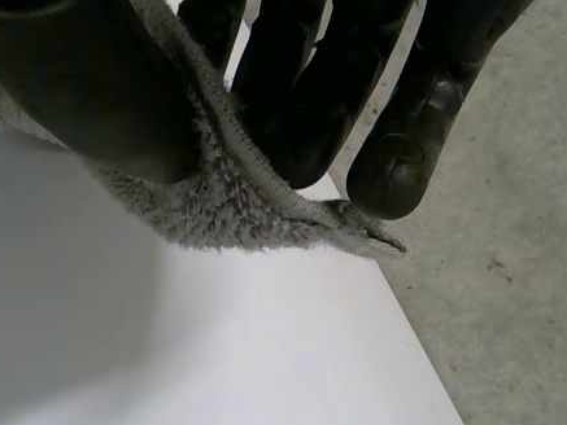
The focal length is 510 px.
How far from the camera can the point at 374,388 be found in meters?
0.381

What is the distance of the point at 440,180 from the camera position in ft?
1.801

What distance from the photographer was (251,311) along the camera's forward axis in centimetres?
27.7

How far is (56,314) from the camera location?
0.164 meters

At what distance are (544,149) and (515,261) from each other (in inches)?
4.36

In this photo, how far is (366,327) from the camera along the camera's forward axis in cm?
43.2

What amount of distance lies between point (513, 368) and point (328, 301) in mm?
266

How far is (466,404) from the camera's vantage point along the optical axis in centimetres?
55.8

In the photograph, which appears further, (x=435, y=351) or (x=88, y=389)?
(x=435, y=351)

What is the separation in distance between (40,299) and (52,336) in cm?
1.3

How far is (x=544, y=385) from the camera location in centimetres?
53.0

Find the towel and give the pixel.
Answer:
(209, 207)

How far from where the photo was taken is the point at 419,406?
454 millimetres

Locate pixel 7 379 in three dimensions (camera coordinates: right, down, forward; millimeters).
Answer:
(-79, 48, 138)

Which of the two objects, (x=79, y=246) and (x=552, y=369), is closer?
(x=79, y=246)

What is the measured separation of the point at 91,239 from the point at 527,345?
47.9cm

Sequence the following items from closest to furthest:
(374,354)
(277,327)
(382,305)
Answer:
(277,327) → (374,354) → (382,305)

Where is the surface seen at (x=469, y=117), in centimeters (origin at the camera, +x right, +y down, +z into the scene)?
(18.4, -9.5, 53.4)
